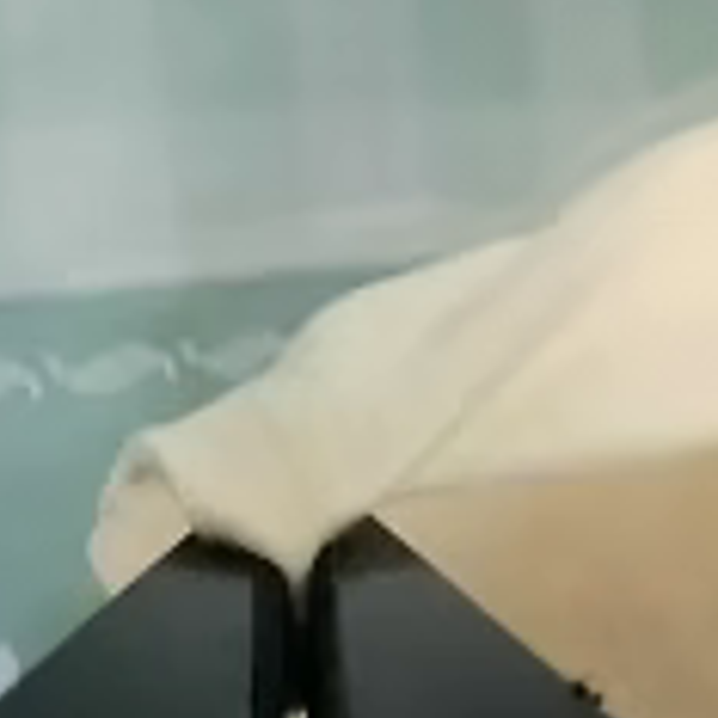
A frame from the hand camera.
Depth reading at the point at 125,150? Roughly is fine. Tell me briefly.
=> About 36 cm from the camera.
If you measured straight from the point at 641,125 to the point at 138,230 with a ruler, what would you get? Roughly is fine. Tell me briefly.
=> It comes to 16 cm.
The point at 9,39 — depth? Roughly is fine. Tell me briefly.
=> Somewhere near 34 cm.
What's the depth to the point at 138,230? Roughly is fine. Tell me briefly.
=> I'd say 36 cm.
Compare the point at 641,125 with the point at 33,555: which one is closer to the camera? Tell me briefly.
=> It looks like the point at 33,555 is nearer.
Let me know the depth of the point at 266,291. Roughly is fine. Tell me briefly.
=> About 37 cm from the camera.
what depth is the point at 469,174 at
Roughly is fine. Tell me briefly.
=> Depth: 41 cm.
